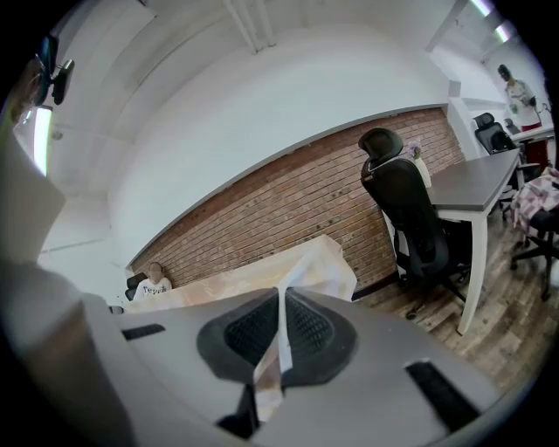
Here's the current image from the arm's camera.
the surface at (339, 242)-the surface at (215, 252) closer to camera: the surface at (339, 242)
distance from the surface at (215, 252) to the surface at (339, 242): 117.6 cm
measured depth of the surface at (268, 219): 111.0 cm
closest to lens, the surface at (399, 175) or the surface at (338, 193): the surface at (399, 175)
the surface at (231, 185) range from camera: 111.4 cm
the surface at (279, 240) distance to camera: 111.4 cm
